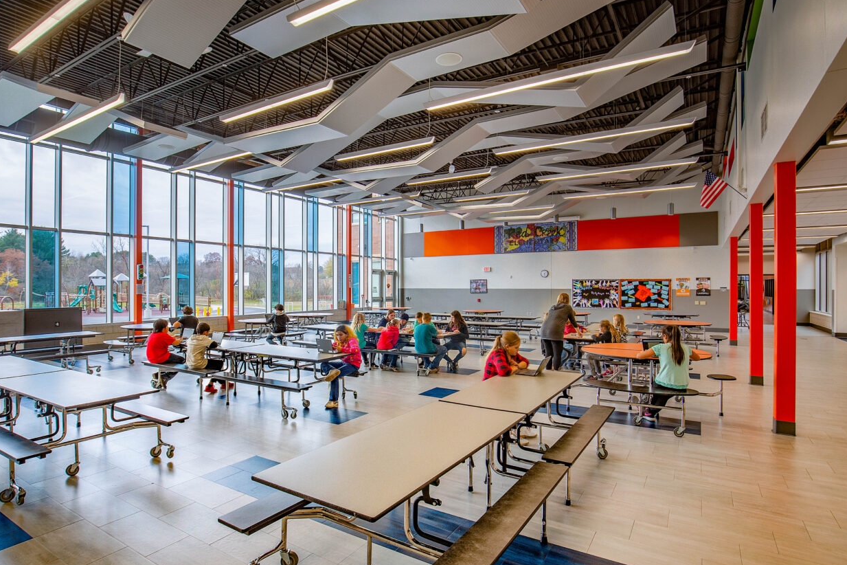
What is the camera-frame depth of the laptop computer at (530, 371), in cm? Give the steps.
Edge pixels: (517, 374), (551, 357)
Real size across the view ~ 38.6 cm
Size in the image = sqrt((551 - 517)**2 + (374 - 357)**2) = 38 px
Focal length ~ 450 px
Distance = focal length * real size / size in the image = 450 * 38.6 / 38 = 457.1 cm
